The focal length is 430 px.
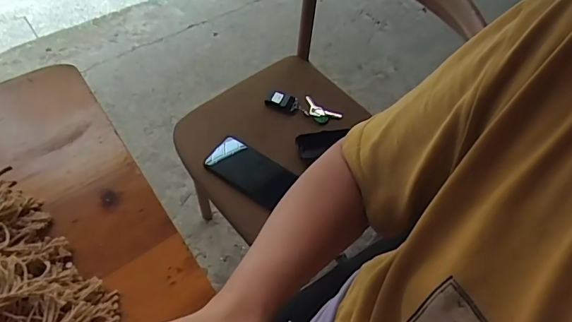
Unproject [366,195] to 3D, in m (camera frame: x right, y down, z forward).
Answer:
(0.067, 0.029, 0.354)

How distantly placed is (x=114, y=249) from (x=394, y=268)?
9.12 inches

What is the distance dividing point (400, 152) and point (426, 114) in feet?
0.119

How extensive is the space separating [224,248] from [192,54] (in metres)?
0.670

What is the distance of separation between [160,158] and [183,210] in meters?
0.184

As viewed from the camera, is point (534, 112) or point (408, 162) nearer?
point (534, 112)

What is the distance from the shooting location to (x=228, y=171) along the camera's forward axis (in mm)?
736

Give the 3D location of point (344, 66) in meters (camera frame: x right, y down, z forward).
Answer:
(0.201, -0.325, 1.467)

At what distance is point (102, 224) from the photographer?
0.372m

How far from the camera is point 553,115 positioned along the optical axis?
216 millimetres

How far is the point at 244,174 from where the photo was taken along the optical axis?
2.428 ft

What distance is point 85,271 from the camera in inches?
13.72

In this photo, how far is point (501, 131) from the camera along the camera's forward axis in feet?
0.771

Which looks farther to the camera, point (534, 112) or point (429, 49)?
point (429, 49)

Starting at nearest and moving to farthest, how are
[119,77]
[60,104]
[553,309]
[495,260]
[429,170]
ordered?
1. [553,309]
2. [495,260]
3. [429,170]
4. [60,104]
5. [119,77]

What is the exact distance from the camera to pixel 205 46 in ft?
4.682

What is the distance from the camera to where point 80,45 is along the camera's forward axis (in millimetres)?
1438

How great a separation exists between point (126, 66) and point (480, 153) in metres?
1.351

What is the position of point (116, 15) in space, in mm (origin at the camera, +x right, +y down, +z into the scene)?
(-607, -523, 1529)

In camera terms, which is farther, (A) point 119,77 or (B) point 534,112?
(A) point 119,77

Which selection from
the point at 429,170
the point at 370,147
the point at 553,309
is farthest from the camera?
the point at 370,147

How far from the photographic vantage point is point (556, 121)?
215 millimetres

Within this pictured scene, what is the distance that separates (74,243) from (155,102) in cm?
103.1
